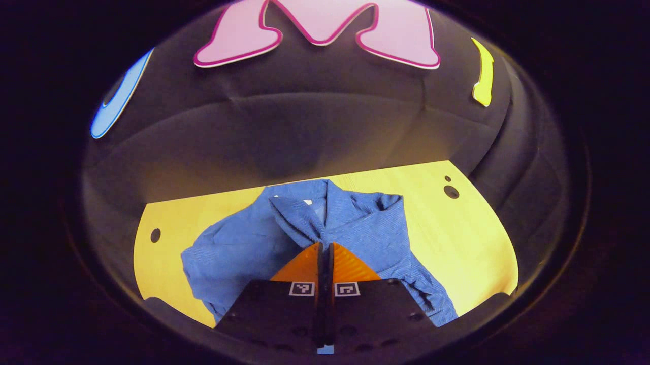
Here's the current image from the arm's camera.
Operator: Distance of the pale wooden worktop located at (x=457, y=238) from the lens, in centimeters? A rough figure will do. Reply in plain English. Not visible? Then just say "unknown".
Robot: In this image, the depth of the pale wooden worktop located at (x=457, y=238) is roughly 27 cm.
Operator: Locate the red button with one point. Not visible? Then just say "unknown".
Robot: unknown
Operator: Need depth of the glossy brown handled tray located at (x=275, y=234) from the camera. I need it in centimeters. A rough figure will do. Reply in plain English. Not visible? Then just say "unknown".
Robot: unknown
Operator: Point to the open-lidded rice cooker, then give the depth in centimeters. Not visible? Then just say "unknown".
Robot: unknown
